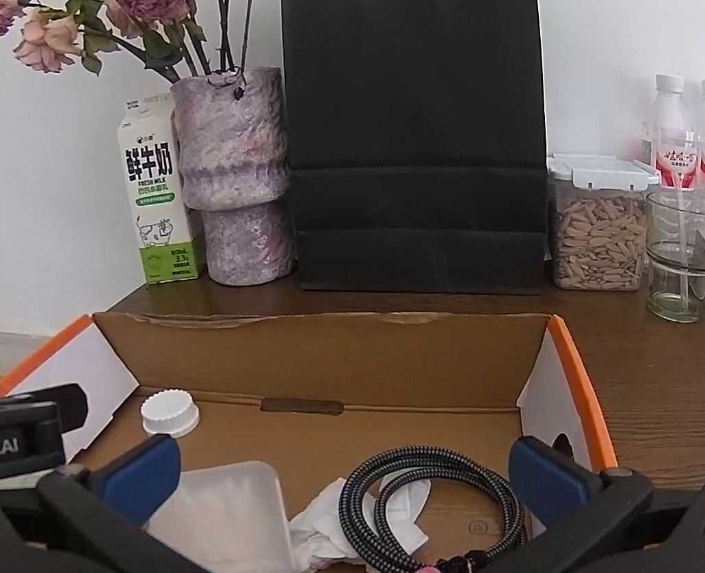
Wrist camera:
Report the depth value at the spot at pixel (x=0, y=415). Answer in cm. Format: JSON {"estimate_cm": 13.0}
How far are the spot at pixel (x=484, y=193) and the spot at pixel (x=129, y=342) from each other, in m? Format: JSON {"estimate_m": 0.341}
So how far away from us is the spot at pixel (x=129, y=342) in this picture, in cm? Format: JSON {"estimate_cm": 35.6}
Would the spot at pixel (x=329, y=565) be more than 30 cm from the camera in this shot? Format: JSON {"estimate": false}
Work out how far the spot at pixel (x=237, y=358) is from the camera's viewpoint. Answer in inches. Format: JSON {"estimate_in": 13.5}
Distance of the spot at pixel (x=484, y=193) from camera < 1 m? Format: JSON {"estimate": true}
